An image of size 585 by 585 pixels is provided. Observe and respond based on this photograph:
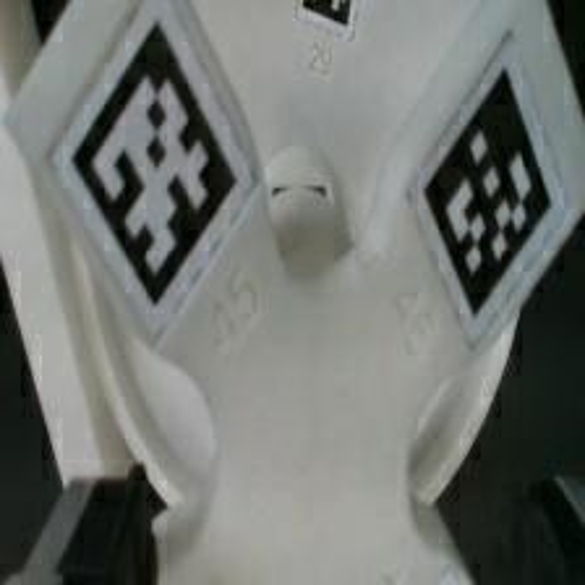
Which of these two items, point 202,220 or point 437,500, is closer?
point 202,220

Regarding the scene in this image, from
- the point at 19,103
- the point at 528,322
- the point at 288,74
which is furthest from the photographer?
the point at 528,322

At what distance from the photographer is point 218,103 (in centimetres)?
7.0

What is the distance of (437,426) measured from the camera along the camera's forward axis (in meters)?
0.207

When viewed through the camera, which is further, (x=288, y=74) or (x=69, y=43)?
(x=288, y=74)

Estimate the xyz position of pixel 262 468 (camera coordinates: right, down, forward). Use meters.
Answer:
(-0.007, 0.020, 0.082)

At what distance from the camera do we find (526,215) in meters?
0.084

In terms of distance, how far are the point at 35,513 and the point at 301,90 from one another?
193mm

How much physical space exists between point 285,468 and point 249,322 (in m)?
0.019

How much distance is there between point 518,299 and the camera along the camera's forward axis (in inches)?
3.40

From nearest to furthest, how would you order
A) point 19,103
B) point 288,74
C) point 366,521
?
point 19,103 < point 366,521 < point 288,74

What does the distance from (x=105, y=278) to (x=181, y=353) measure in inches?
0.58

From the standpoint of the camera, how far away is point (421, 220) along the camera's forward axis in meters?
0.080

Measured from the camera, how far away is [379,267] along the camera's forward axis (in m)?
0.080

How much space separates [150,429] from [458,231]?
17.0 cm

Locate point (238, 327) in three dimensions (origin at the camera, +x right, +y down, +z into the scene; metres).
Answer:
(-0.011, 0.004, 0.077)

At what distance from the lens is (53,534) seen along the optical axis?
2.66 inches

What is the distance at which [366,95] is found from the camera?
0.598 feet

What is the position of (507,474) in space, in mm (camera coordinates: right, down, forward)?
(113, 56, 221)

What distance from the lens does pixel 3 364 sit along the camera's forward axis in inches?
8.28

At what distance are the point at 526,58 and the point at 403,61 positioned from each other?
10.5cm

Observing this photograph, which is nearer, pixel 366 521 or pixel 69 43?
pixel 69 43
